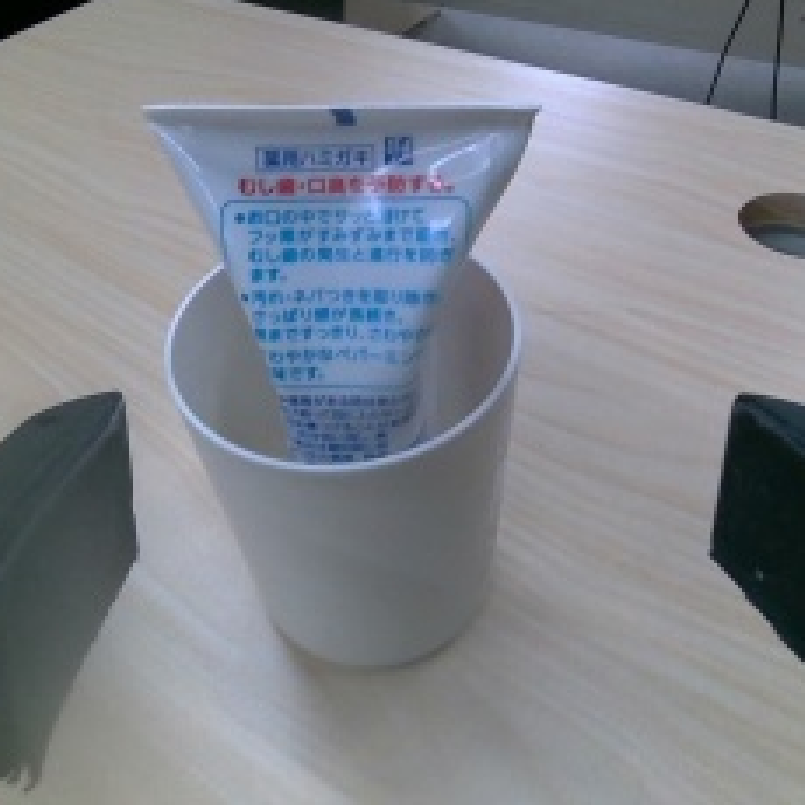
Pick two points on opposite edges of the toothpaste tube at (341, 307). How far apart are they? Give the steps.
Actual size ≈ 6.3 cm
Endpoints: (341, 106), (341, 463)
Size in pixels = 463 − 106 = 357 px
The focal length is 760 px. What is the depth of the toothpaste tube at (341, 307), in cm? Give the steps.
Distance = focal length × actual size / size in pixels = 760 × 6.3 / 357 = 13.4 cm
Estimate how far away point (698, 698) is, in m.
0.20
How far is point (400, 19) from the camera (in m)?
1.67
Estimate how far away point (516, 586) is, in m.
0.22
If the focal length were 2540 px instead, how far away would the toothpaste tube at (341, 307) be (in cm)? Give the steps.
Distance = focal length × actual size / size in pixels = 2540 × 6.3 / 357 = 44.8 cm
